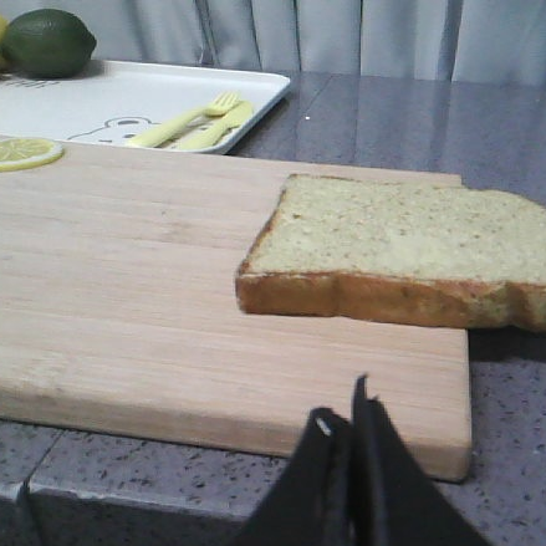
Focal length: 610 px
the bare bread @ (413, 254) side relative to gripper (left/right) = right
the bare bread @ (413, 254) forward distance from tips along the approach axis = 6 inches
